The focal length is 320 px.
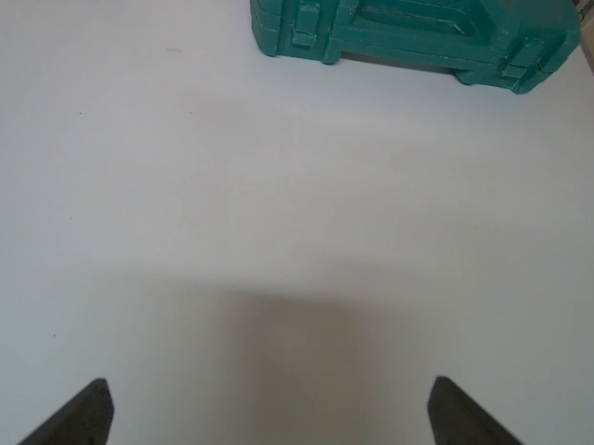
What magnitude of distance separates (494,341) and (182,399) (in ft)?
0.56

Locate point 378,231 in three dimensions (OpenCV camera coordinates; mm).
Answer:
(49, 5, 209)

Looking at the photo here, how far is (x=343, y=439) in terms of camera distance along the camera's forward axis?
157mm

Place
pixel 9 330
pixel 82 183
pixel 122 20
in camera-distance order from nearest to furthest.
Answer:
1. pixel 9 330
2. pixel 82 183
3. pixel 122 20

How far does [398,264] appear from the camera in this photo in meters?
0.20

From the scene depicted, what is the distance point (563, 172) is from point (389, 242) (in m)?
0.16

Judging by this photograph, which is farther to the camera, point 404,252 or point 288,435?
point 404,252

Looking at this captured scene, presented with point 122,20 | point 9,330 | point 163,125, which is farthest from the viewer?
point 122,20

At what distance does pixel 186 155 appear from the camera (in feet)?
0.66

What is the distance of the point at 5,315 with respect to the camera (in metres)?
0.14

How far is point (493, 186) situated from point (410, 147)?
0.208 ft

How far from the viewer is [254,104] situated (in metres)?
0.23

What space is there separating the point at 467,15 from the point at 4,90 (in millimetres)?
336

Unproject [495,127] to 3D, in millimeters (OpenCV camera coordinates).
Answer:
(156, -71, 274)

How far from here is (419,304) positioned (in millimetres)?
195

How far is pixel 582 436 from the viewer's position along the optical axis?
18.5 cm

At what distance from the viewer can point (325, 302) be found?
18.3cm

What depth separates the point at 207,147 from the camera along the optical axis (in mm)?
207

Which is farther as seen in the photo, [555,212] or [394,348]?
[555,212]

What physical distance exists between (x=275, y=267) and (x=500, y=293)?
138mm

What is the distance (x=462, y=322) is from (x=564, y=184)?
147 millimetres

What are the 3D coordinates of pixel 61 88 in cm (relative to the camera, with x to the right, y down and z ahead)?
(-16.1, -8.5, 20.1)
